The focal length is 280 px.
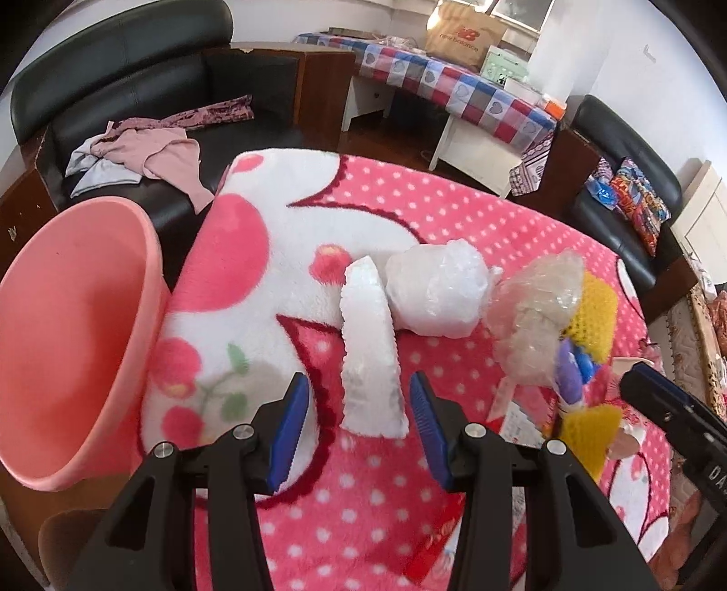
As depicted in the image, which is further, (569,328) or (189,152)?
(189,152)

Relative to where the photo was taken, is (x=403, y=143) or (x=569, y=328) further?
(x=403, y=143)

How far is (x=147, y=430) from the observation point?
10.0 cm

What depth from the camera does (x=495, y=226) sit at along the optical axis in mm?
240

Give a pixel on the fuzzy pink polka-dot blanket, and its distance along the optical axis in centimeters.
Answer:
[373, 514], 11.4 centimeters

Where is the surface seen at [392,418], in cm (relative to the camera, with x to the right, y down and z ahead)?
(1.5, 5.1, 12.4)

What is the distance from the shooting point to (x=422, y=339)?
0.171m

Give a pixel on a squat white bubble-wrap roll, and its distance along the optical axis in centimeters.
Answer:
[434, 291], 13.9 centimeters

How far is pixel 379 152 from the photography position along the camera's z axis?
47.70 inches

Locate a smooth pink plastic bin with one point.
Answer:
[82,328]

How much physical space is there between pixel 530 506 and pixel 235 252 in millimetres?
197

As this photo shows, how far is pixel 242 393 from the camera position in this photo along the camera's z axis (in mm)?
132

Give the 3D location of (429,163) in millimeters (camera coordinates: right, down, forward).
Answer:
(338, -722, 1235)

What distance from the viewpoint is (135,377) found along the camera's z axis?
3.87 inches

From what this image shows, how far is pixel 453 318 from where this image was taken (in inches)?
5.55

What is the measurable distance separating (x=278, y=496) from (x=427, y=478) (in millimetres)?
78

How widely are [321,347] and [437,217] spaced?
153 mm

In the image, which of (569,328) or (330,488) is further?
(569,328)

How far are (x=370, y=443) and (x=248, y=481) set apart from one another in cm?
8.4

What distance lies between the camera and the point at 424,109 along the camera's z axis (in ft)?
4.647
